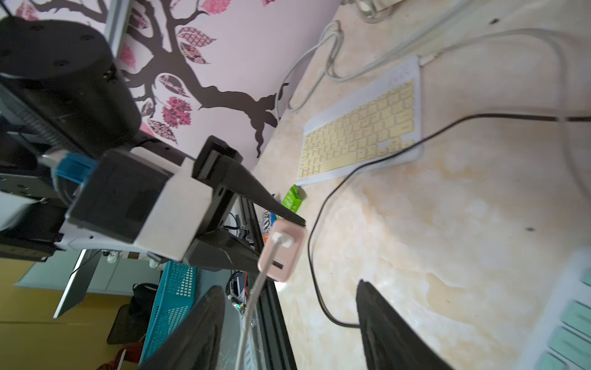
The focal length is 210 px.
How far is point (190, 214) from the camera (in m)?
0.092
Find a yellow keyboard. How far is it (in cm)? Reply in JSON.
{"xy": [364, 135], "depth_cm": 32.7}
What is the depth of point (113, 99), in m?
0.143
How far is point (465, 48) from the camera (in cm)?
24.2
